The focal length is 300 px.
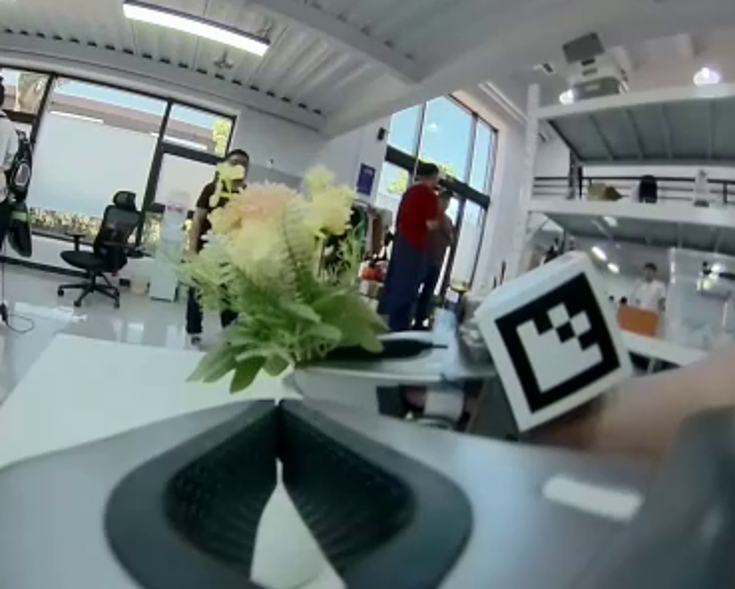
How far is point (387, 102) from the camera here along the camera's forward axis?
2.740 meters

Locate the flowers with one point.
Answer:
[275, 269]

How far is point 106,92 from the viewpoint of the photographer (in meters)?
2.211

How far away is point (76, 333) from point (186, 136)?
9.280ft

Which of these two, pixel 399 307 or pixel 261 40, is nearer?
pixel 261 40

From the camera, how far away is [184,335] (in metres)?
2.204

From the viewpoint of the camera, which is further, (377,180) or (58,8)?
(377,180)

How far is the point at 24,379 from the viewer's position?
261 millimetres

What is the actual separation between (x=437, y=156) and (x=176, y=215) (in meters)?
4.615

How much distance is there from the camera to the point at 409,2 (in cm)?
160.5

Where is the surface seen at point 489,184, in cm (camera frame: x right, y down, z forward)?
(269.0, -226.3, 633.1)

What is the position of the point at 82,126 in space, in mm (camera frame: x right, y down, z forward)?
(-3302, -2010, 2156)

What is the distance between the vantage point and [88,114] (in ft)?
7.080

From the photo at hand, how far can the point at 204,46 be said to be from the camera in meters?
2.119

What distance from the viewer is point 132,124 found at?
8.303ft

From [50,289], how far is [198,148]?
2.493 meters

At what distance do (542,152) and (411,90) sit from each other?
5.951m
